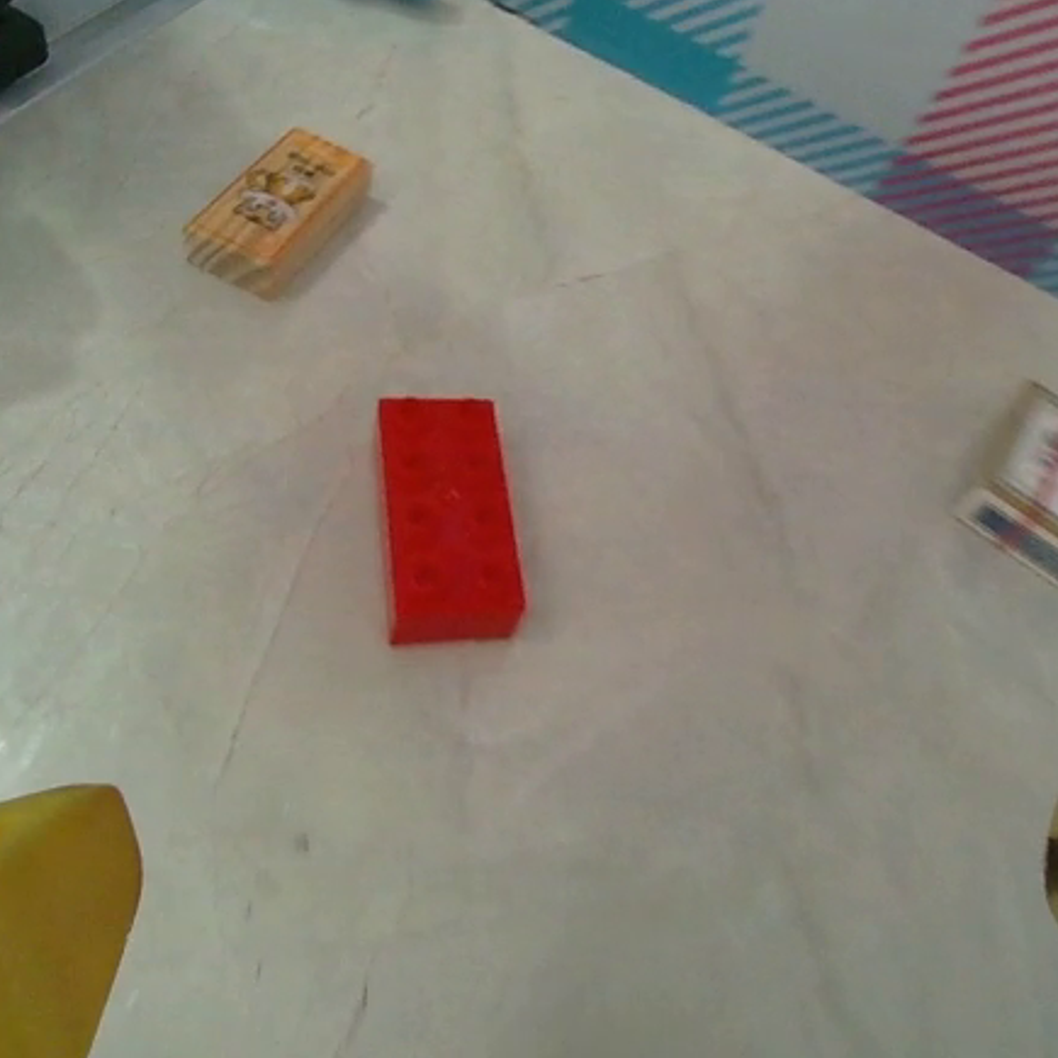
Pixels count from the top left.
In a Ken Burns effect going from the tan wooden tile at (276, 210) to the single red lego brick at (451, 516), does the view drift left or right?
right
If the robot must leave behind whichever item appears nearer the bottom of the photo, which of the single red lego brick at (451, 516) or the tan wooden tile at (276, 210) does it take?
the tan wooden tile
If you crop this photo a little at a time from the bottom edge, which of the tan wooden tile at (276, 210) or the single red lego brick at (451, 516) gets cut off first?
the single red lego brick
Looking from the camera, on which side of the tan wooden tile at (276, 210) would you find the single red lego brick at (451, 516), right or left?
right
